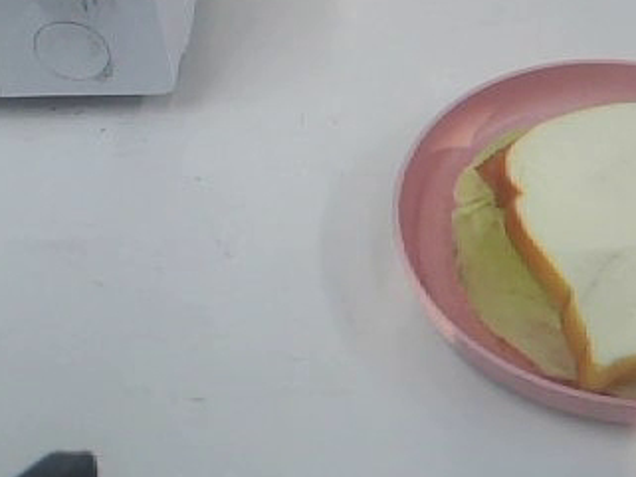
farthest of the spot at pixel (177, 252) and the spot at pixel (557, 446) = the spot at pixel (177, 252)
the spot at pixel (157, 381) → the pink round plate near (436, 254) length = 13.6cm
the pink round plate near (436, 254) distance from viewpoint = 44.9cm
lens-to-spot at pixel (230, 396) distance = 41.9cm
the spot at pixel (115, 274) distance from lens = 46.9cm
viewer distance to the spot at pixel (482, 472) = 38.7cm
